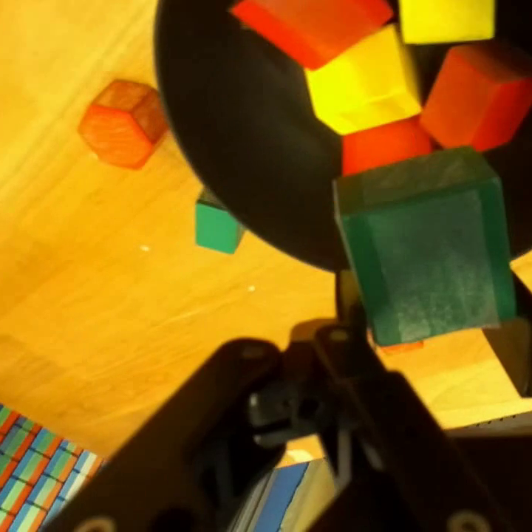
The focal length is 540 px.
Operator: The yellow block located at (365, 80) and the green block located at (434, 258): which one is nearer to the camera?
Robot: Should be the green block.
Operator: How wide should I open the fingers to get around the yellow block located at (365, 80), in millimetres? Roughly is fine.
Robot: The yellow block located at (365, 80): about 42 millimeters.
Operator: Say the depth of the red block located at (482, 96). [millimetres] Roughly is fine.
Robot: Close to 206 millimeters.
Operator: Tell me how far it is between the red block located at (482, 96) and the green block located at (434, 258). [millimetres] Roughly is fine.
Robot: Approximately 100 millimeters.
